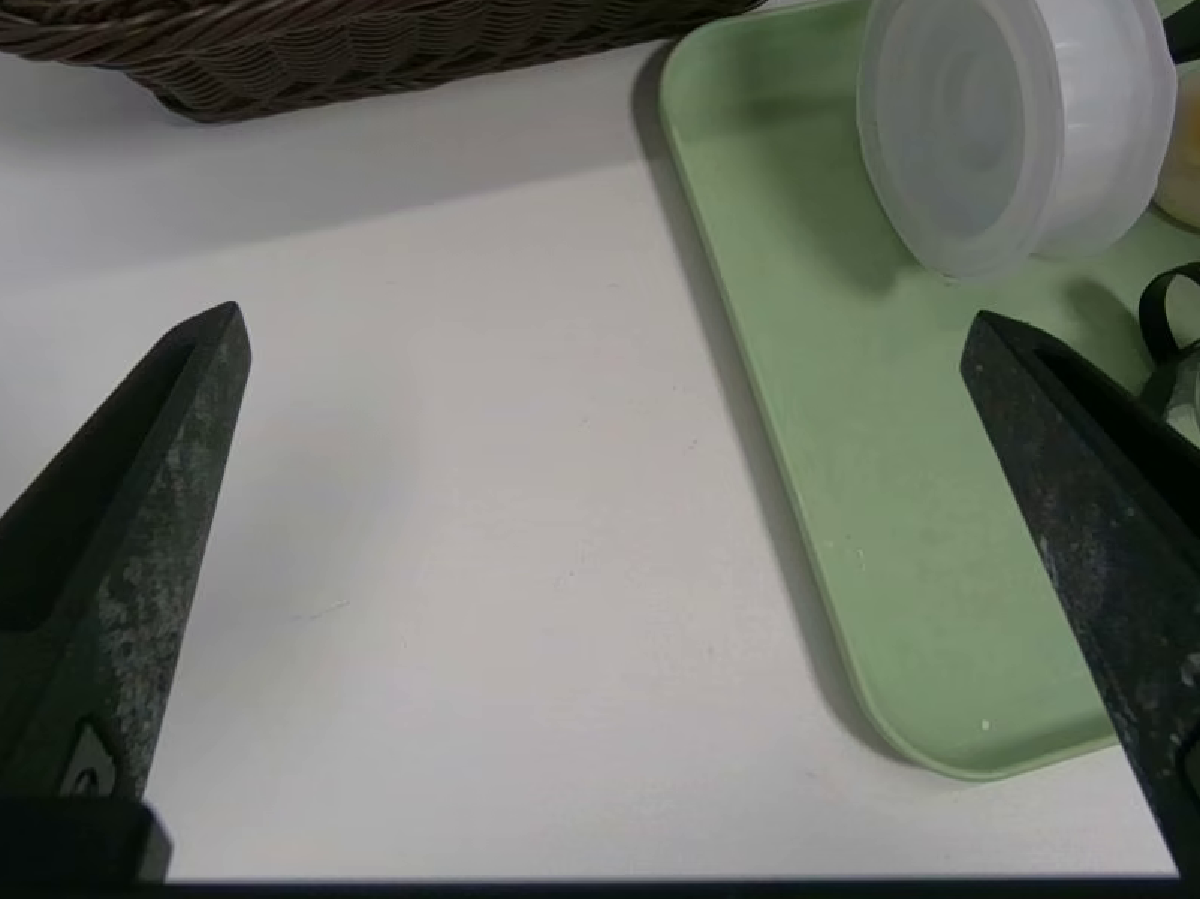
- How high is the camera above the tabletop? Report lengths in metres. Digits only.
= 0.308
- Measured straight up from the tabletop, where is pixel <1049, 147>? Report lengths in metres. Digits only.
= 0.092
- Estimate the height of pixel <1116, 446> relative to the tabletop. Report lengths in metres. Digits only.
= 0.218
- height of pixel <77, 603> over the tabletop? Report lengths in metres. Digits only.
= 0.230
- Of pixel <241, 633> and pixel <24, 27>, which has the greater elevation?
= pixel <24, 27>
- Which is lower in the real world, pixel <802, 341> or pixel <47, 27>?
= pixel <802, 341>
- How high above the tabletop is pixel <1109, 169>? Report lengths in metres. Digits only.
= 0.085
